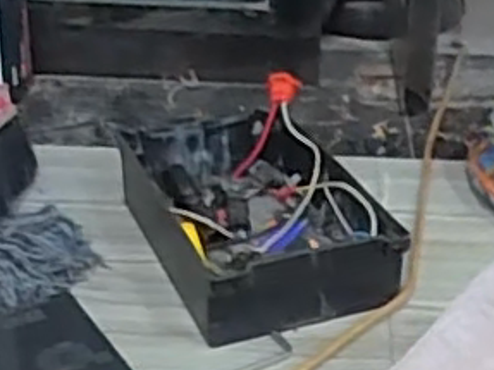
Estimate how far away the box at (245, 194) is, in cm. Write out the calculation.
Endpoints: (119, 131), (397, 293)
True span ≈ 34.7 cm
Apparent span = sqrt((397 - 119)^2 + (293 - 131)^2) = 322 px
Focal length ≈ 990 px
Distance = focal length * true span / apparent span = 990 * 34.7 / 322 = 106.7 cm
